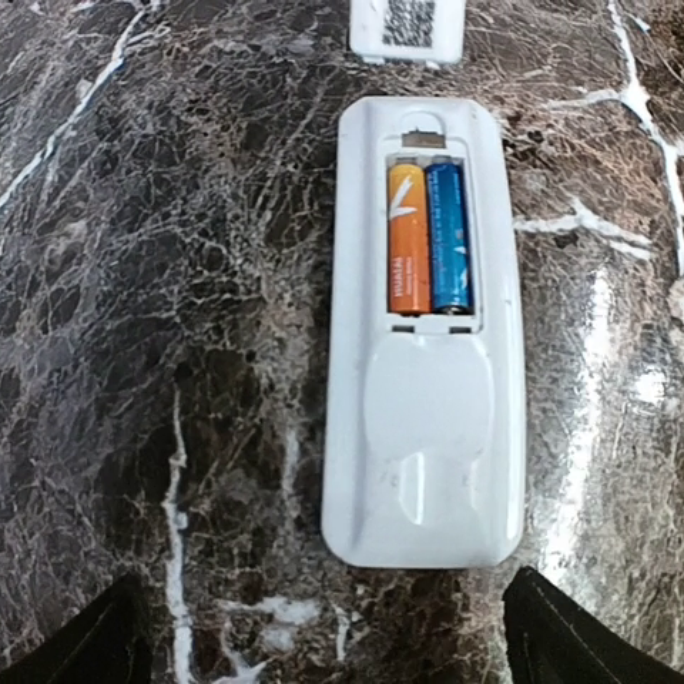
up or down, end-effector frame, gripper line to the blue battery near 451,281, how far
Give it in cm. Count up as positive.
5.4

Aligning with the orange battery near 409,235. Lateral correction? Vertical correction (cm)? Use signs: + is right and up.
2.1, 6.3

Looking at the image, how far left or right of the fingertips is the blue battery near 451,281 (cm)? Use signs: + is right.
3.0

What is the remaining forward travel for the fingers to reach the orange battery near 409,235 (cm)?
5.9

